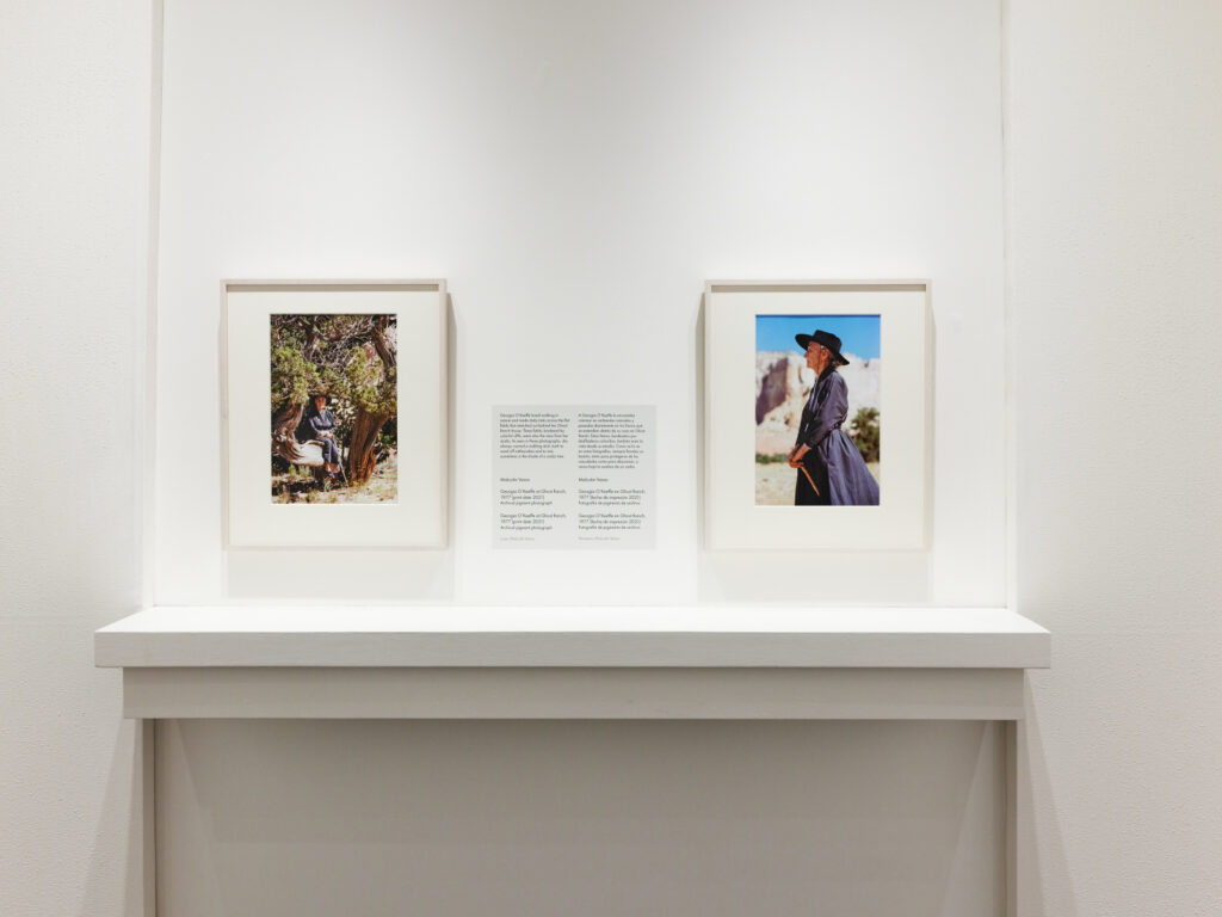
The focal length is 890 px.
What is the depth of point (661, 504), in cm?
145.9
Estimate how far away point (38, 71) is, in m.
1.42
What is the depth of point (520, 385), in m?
1.46
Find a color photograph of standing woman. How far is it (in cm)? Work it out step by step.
Pixel: (827, 436)
Endpoints: (818, 328), (834, 505)
Apparent span = √((834 − 818)² + (505 − 328)²) = 178 px
Physical span ≈ 28.4 cm
Depth = focal length × physical span ÷ apparent span = 890 × 28.4 ÷ 178 = 142.0 cm
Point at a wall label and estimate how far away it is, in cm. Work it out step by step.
Pixel: (574, 475)
Endpoints: (493, 478), (654, 474)
Apparent span = √((654 − 493)² + (478 − 474)²) = 161 px
Physical span ≈ 26.4 cm
Depth = focal length × physical span ÷ apparent span = 890 × 26.4 ÷ 161 = 145.9 cm
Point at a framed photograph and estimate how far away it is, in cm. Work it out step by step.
Pixel: (334, 414)
Endpoints: (332, 283), (339, 547)
Apparent span = √((339 − 332)² + (547 − 283)²) = 264 px
Physical span ≈ 42.6 cm
Depth = focal length × physical span ÷ apparent span = 890 × 42.6 ÷ 264 = 143.6 cm
